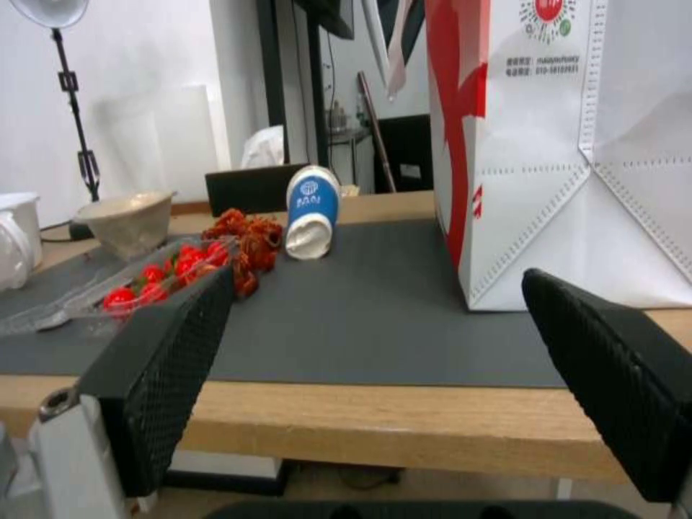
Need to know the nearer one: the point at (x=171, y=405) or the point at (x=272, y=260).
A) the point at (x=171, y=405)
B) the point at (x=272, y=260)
A)
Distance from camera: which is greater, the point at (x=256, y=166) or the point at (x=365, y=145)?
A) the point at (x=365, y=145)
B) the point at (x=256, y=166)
A)
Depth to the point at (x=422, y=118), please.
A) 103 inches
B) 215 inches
A)
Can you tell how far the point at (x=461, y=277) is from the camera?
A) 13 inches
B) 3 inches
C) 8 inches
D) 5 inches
A)
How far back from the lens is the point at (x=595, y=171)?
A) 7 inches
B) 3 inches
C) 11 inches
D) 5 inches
C)
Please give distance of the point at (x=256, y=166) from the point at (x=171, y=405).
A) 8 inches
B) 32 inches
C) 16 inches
B)
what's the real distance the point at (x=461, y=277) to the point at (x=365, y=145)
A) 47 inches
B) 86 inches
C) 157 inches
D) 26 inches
B)
